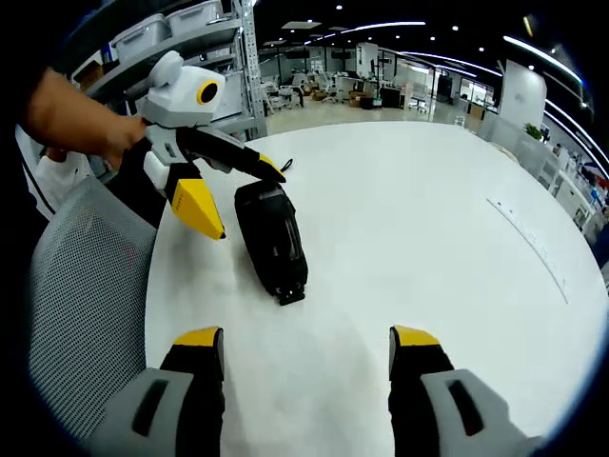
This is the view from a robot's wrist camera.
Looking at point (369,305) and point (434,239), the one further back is point (434,239).
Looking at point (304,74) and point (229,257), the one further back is point (304,74).
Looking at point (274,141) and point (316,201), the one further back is point (274,141).
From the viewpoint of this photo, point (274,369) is 137 millimeters away.
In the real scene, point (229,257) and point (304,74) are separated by 5258 millimeters, point to point.
